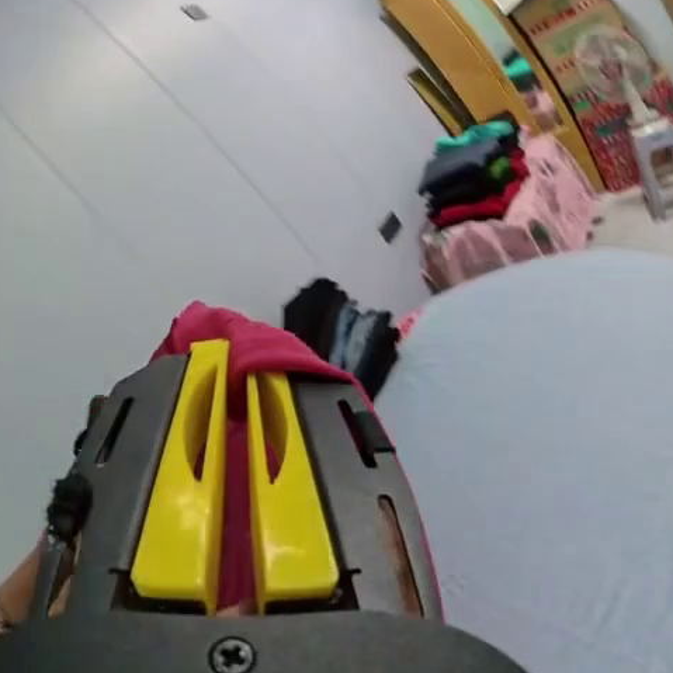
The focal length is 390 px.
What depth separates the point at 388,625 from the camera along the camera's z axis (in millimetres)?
48

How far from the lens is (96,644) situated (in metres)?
0.035

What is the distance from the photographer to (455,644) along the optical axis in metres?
0.047

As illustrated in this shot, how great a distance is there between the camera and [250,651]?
0.136 ft

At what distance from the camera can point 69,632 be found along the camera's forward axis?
35mm

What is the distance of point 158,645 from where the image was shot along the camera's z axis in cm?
3.8
